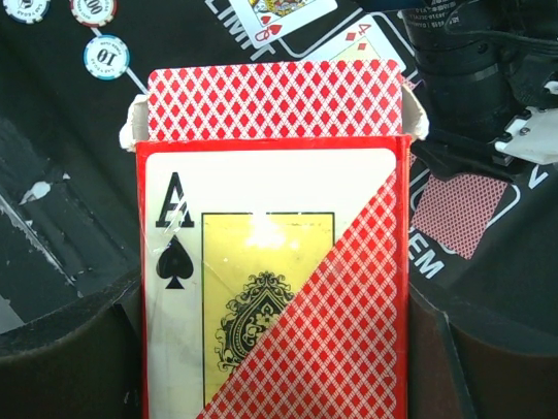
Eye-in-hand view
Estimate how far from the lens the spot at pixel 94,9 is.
about 39.5 centimeters

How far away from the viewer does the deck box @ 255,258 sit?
about 10.4 centimeters

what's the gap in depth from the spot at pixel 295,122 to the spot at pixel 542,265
about 32.8 centimeters

